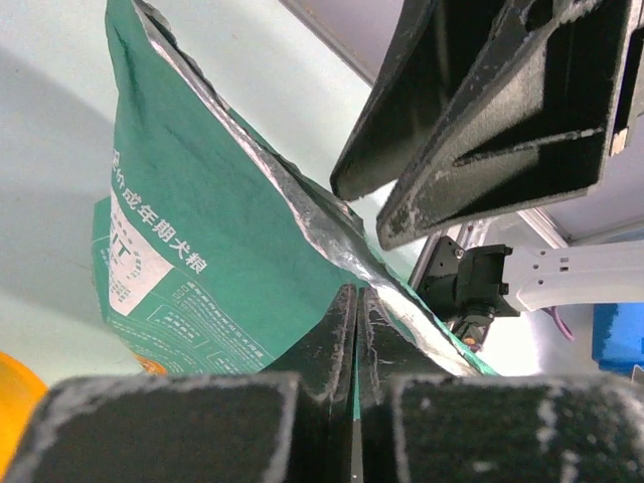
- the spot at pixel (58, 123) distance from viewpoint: 45.3 cm
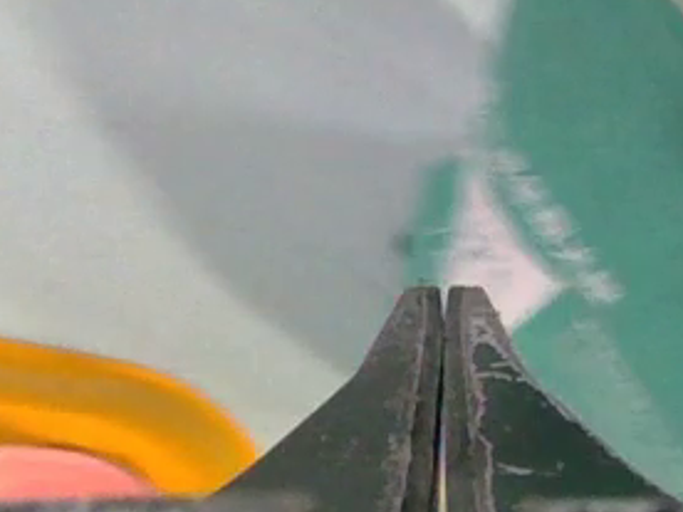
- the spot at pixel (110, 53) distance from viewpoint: 55.3 cm
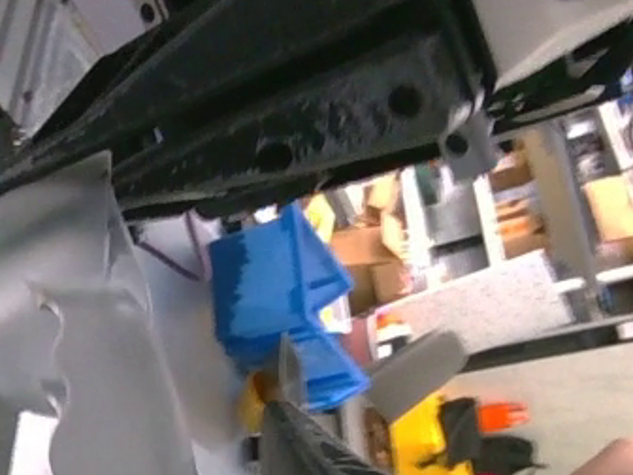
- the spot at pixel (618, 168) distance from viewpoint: 439.9 cm
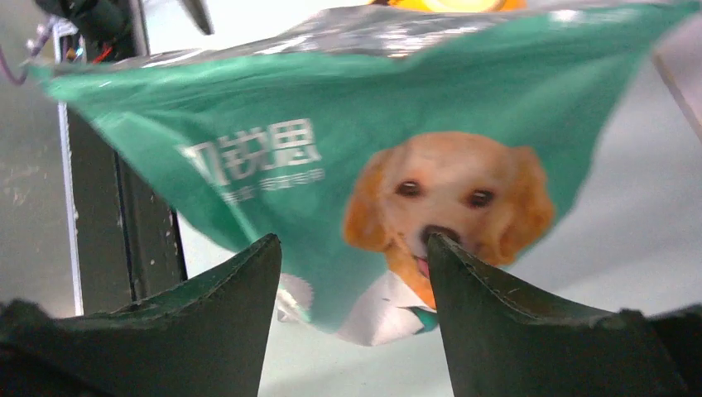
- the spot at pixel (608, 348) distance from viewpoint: 4.7 cm
